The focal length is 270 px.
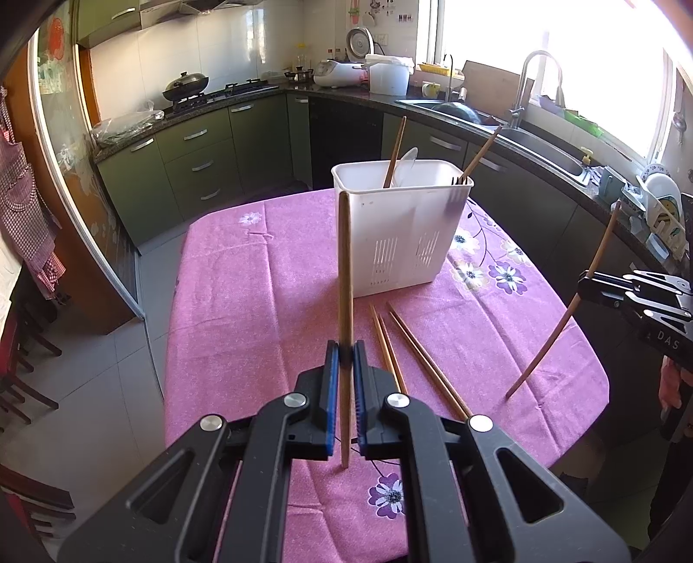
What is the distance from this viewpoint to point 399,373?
0.275 metres

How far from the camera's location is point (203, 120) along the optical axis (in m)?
1.193

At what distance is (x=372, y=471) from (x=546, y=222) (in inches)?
31.32

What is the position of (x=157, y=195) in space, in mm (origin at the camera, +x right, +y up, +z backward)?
(-1168, 551, -1307)

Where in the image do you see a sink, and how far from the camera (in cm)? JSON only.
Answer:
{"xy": [545, 147], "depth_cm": 76.0}

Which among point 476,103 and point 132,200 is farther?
point 132,200

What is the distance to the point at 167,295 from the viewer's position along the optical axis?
1.245 m

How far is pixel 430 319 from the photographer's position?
0.323 m

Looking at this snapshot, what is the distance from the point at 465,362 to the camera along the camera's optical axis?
0.924 feet

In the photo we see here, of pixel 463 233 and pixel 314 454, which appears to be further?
pixel 463 233

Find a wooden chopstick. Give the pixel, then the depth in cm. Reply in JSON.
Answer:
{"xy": [345, 277], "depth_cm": 11.4}

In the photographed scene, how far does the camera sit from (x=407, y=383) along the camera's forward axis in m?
0.268

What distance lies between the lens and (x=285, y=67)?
1627 mm

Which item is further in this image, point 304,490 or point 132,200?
point 132,200

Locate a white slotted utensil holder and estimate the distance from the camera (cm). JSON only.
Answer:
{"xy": [402, 234], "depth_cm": 27.3}

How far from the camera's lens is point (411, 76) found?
3.802 feet

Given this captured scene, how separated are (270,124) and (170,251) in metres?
1.061

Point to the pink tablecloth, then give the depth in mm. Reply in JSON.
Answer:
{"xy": [243, 312], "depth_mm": 328}

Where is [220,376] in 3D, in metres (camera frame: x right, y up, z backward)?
(-0.141, -0.105, -0.268)

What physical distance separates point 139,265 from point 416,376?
184.8cm

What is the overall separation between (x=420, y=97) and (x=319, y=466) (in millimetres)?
1476
